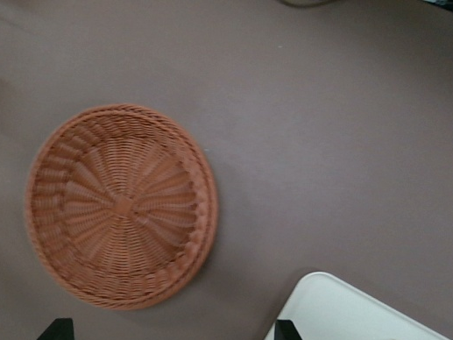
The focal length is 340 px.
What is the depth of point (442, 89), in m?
0.456
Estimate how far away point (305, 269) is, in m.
0.493
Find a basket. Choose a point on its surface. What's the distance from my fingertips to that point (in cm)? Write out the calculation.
Where the fingertips would meet: pixel (176, 323), depth: about 16.3 cm
Basket: pixel (123, 196), depth: about 52.2 cm
Forward = object depth - fingertip depth = 52.2 - 16.3 = 35.9 cm
Right of the fingertips: about -10.9 cm
Down from the fingertips: about -8.0 cm
Distance = sqrt(forward^2 + right^2 + down^2) = sqrt(35.9^2 + (-10.9)^2 + (-8.0)^2) = 38.4 cm
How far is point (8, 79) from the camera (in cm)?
56.8
